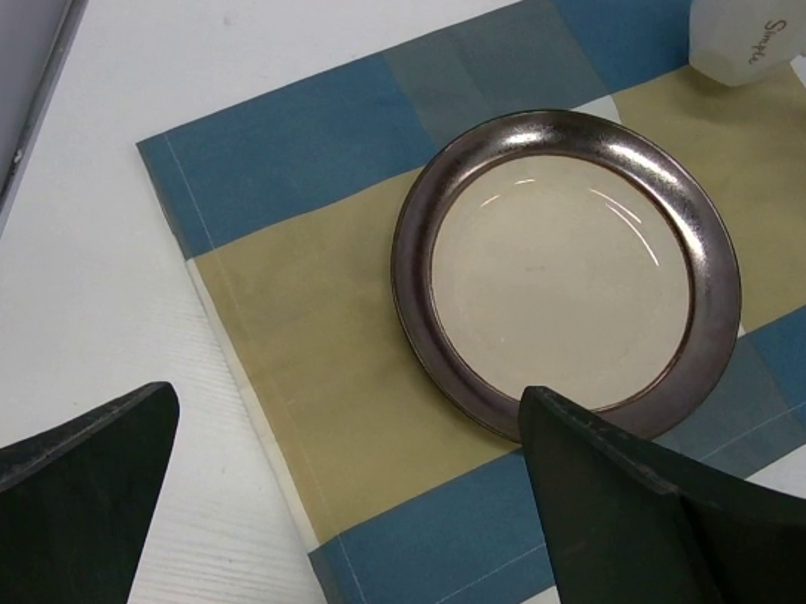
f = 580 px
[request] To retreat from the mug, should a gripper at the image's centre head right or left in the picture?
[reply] left
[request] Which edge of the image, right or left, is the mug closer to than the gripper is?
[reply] right
